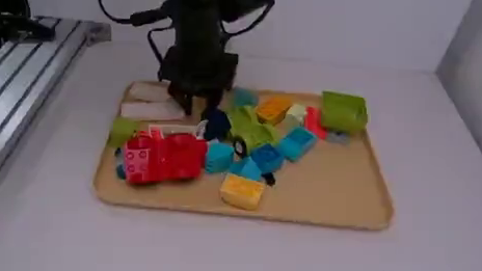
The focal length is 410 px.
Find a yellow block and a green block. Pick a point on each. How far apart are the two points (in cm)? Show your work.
Yellow block: pixel (243, 193), depth ≈ 49.6 cm
Green block: pixel (342, 111), depth ≈ 59.5 cm
Difference in the image plane ≈ 19.4 cm
Depth difference = 59.5 - 49.6 = 9.9 cm
Total distance = √(difference in the image plane² + depth difference²) = √(19.4² + 9.9²) = 21.8 cm
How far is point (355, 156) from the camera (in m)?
0.58
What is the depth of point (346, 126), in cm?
59.2
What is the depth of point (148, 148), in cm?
51.3
